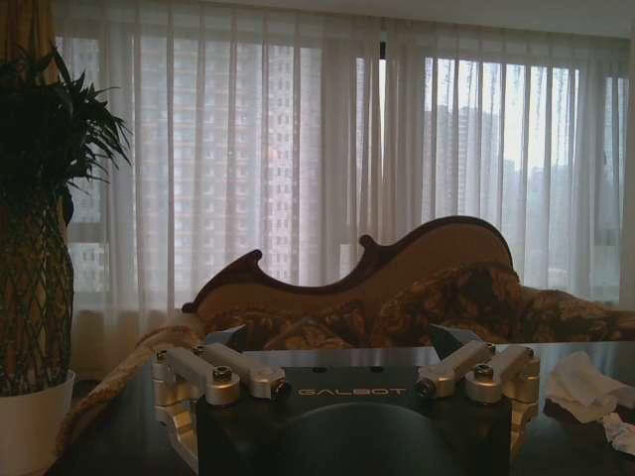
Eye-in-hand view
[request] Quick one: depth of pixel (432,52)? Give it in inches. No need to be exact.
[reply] Somewhere near 103 inches.
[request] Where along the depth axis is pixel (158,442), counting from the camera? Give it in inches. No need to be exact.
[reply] Somewhere near 16 inches.
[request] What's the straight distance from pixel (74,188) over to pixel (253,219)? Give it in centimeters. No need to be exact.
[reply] Roughly 107 centimeters in a straight line.
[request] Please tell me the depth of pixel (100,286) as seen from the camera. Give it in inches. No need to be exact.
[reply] It's 93 inches away.
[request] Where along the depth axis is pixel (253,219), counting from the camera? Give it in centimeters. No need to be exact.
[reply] Somewhere near 245 centimeters.
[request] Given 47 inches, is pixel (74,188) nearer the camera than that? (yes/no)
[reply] no
